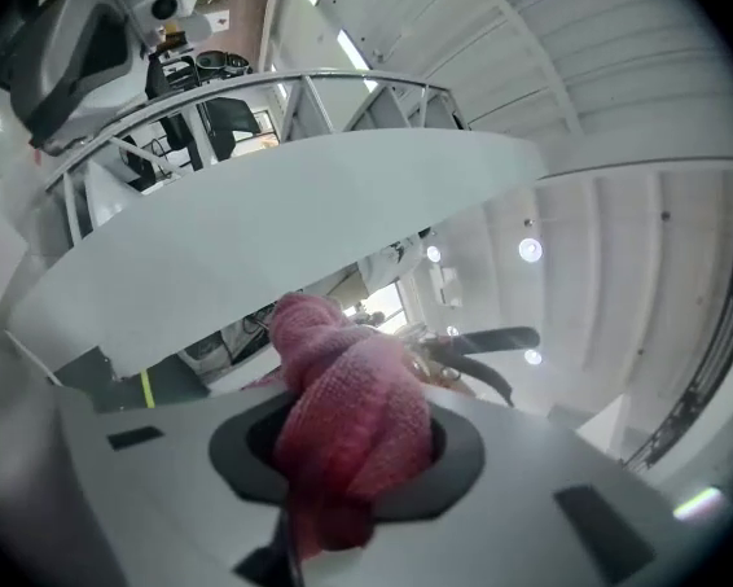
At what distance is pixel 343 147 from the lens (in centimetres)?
39.2

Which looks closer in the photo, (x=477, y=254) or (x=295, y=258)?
(x=295, y=258)

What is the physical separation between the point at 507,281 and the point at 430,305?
3.212 metres

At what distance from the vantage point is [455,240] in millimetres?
5877

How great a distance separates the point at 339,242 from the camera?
431 millimetres

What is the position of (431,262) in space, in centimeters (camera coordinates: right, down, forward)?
(234.3, -109.6, 677.2)

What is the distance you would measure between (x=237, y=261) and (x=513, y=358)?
8.109 meters

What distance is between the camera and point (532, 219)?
365.9 centimetres

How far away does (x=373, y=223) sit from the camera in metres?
0.461

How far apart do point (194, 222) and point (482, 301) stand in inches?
287.34

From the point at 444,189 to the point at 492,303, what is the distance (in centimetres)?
667.4

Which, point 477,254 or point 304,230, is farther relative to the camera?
point 477,254

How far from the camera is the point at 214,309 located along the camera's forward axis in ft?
1.091

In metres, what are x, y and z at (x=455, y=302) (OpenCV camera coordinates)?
(3.219, 0.349, 6.805)

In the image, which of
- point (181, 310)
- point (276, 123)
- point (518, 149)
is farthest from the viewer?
point (276, 123)

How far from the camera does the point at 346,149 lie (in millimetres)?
395

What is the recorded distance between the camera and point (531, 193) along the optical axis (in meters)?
3.343
